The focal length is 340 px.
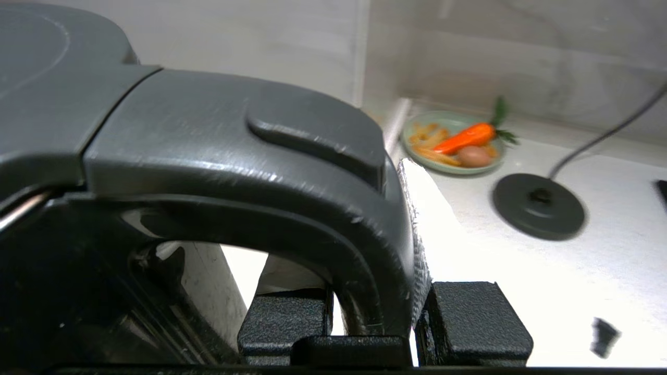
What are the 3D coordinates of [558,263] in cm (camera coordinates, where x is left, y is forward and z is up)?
(-31.7, 47.2, -10.1)

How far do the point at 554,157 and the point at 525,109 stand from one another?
112mm

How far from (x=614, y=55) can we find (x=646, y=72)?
0.062m

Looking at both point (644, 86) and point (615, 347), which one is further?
point (644, 86)

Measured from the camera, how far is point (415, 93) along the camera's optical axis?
2.429ft

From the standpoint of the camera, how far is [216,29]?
34.2cm

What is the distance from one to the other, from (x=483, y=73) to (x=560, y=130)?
0.195m

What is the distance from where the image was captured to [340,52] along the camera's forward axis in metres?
0.313

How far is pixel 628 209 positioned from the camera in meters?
0.554

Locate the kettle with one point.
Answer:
(218, 156)

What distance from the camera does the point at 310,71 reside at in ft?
1.098

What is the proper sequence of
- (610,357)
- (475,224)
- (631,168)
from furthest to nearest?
(631,168)
(475,224)
(610,357)

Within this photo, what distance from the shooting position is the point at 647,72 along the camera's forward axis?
1.876 feet

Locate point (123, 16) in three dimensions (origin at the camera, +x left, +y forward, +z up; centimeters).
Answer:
(23.2, 37.3, 19.4)

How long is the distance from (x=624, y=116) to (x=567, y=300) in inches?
16.55

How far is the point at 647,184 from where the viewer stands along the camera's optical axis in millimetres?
599

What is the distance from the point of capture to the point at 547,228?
50.1 cm
